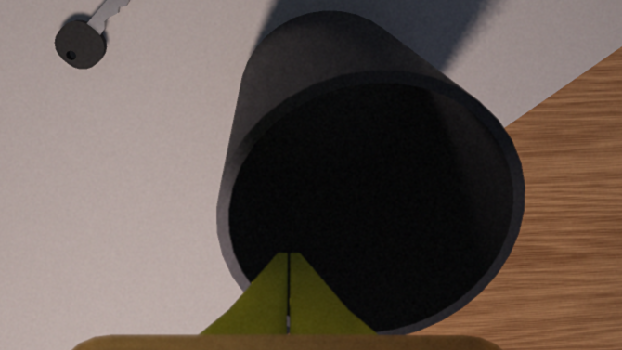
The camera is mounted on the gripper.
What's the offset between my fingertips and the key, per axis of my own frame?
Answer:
Left by 8.1 cm, then up by 4.0 cm, then forward by 9.7 cm.
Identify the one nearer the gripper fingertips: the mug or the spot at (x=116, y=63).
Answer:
The mug.
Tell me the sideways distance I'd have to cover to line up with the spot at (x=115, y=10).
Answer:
Left by 7.0 cm.
